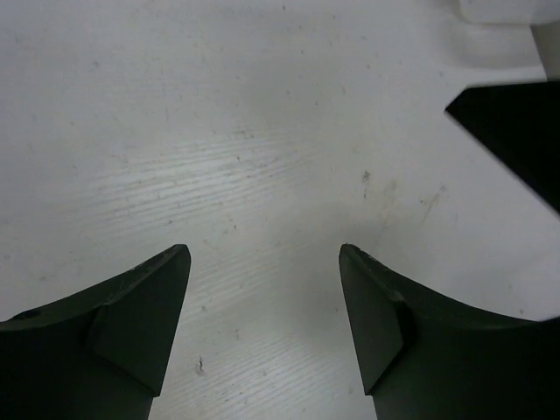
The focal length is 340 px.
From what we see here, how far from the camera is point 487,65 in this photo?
41.2 centimetres

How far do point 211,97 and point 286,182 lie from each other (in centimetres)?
8.3

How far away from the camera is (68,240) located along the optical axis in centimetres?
19.4

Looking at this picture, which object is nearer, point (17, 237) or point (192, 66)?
point (17, 237)

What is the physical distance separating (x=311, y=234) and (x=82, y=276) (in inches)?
6.19

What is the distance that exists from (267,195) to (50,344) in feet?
0.659

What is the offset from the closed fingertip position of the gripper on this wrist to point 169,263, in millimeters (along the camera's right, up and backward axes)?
(-33, -1, 25)

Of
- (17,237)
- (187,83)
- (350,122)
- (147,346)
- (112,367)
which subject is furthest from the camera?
(350,122)

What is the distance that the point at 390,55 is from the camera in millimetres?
338

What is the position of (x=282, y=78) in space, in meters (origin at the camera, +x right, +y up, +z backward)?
(0.007, 0.111, -0.276)

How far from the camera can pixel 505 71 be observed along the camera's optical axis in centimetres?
42.7

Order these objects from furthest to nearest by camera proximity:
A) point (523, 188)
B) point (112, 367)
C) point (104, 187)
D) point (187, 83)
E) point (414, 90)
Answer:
1. point (523, 188)
2. point (414, 90)
3. point (187, 83)
4. point (104, 187)
5. point (112, 367)

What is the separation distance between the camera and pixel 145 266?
0.114m

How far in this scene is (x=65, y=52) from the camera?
0.209 meters

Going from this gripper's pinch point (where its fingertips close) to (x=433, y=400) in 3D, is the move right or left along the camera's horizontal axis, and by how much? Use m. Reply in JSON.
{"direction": "right", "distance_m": 0.037}

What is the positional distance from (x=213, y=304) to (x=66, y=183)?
116mm

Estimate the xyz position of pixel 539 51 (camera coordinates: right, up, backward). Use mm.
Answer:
(372, 229, -473)

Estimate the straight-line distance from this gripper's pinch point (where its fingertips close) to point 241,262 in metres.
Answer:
0.091

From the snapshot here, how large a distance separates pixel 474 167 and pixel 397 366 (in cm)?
35.6

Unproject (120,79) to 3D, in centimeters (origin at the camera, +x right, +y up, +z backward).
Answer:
(-10.0, 8.9, -22.1)

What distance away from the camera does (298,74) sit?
0.284 m

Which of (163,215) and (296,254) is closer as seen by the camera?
(163,215)

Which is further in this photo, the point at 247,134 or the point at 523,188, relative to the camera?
the point at 523,188

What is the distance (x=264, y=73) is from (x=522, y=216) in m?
0.343

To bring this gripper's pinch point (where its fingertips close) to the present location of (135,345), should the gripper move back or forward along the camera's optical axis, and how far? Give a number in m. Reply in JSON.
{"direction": "back", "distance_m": 0.054}

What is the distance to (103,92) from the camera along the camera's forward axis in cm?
21.5

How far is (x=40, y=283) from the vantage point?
0.186 meters
